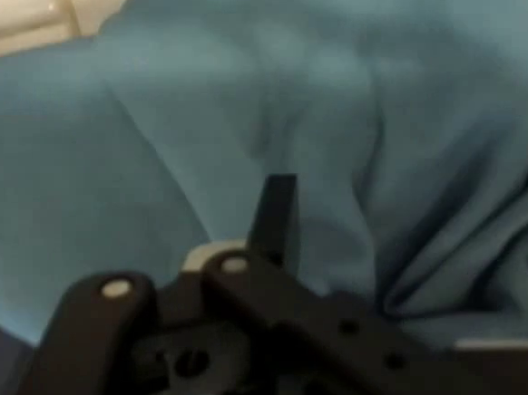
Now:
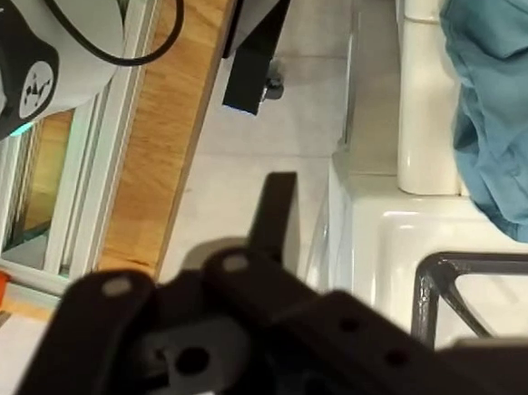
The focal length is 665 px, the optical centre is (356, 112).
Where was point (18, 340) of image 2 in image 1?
out of view
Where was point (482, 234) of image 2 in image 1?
out of view
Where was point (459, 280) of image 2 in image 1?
out of view
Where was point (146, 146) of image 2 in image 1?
out of view
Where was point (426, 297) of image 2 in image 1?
out of view
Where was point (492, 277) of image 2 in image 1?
out of view
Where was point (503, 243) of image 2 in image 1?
out of view
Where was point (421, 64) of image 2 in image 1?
out of view
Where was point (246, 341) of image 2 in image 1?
on the gripper
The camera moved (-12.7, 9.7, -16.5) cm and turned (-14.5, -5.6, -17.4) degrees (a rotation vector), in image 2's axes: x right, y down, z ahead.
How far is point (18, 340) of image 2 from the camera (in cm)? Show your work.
Same point in image 1: out of view, so can't triangulate
Depth: about 119.5 cm
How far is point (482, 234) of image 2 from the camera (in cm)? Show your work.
Same point in image 1: out of view, so can't triangulate
Depth: about 47.6 cm
